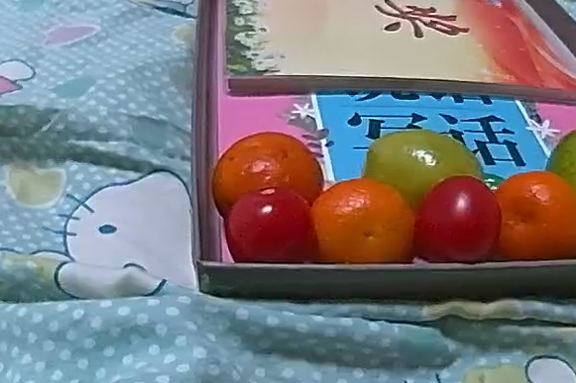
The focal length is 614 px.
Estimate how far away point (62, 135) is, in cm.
23.9
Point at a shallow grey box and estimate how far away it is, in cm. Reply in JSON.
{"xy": [468, 276], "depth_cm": 19.7}
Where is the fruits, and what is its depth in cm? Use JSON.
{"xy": [447, 207], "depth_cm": 19.3}
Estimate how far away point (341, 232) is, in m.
0.198
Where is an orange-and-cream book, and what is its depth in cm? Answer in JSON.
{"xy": [399, 33], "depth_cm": 33.4}
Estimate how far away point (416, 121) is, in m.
0.292
